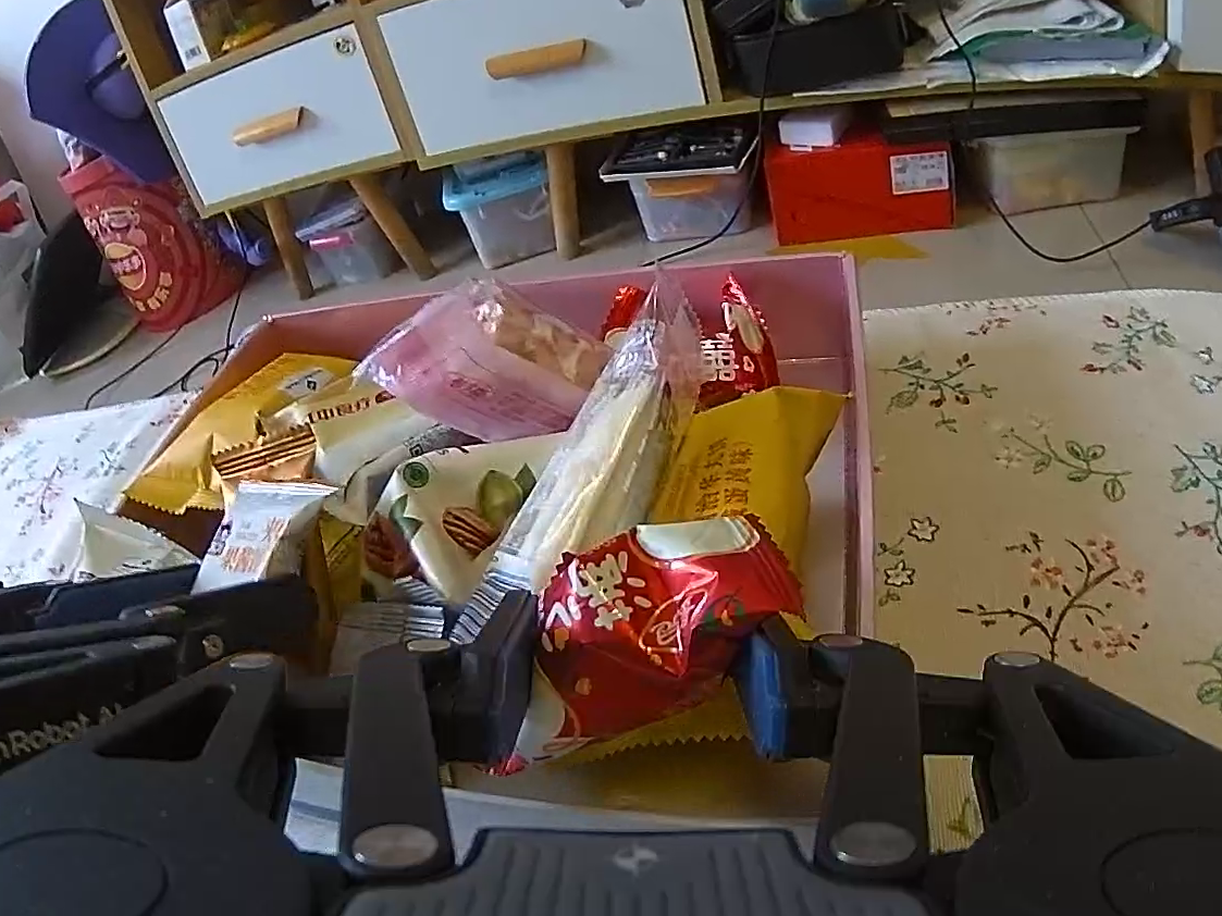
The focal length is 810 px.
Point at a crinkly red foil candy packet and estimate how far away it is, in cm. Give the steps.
Pixel: (655, 617)
Edges: (609, 540), (675, 712)
Apparent size = sqrt((675 - 609)^2 + (712 - 540)^2) = 184 px
True size ≈ 2.9 cm
Depth = focal length * true size / apparent size = 810 * 2.9 / 184 = 12.8 cm
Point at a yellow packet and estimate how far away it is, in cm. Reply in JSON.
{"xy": [748, 465], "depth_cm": 19.9}
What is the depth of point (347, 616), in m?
0.199
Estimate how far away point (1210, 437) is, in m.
0.222
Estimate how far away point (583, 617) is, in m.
0.122
